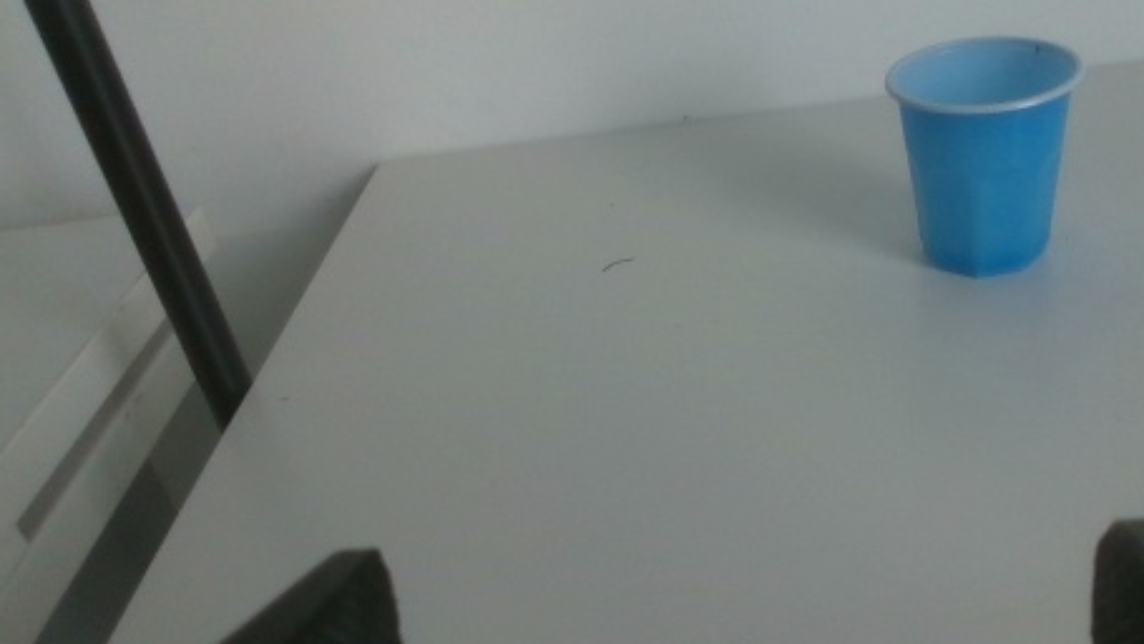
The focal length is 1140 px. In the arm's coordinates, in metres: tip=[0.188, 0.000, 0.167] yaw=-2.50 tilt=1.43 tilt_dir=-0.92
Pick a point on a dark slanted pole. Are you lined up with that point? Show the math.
Dark slanted pole: at (119, 152)
Going straight down, the gripper lands: below the image
Gap right in the image ≈ -0.220 m
Gap up in the image ≈ 0.298 m
Image right, in the arm's axes = (cos(yaw), sin(yaw)) = (cos(-2.50), sin(-2.50)) = (-0.801, -0.598)
Image up, in the arm's axes = (-sin(yaw), cos(yaw)) = (0.598, -0.801)
Move = gap right × image right + gap up × image up = -0.220 × (-0.801, -0.598) + 0.298 × (0.598, -0.801) = (0.354, -0.107) m
Goal = tip + move = (0.188, 0.000) + (0.354, -0.107) = (0.542, -0.107) m
Distance to move = √(0.354² + (-0.107)²) = 0.370 m
Lined up (within 0.02 m)? 0.370 ≥ 0.02, so no
